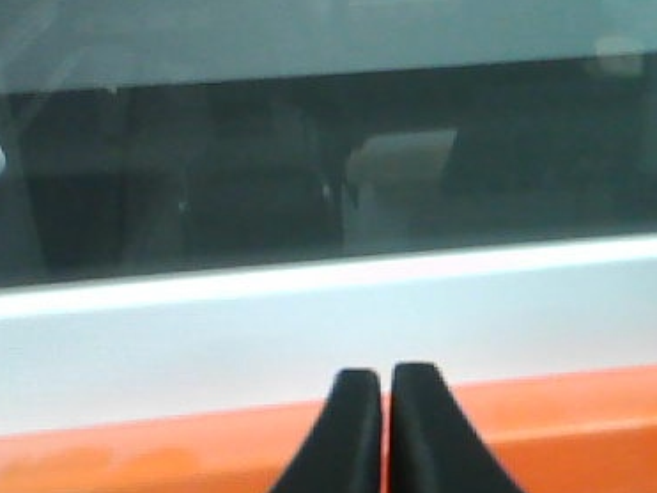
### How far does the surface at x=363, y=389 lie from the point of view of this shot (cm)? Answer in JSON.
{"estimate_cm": 11}

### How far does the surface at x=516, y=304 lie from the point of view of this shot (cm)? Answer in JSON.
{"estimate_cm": 22}

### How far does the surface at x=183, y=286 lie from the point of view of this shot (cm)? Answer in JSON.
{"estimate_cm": 21}

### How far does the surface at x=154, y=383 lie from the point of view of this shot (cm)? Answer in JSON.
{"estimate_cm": 22}

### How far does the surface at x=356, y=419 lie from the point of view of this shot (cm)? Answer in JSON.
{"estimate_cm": 10}

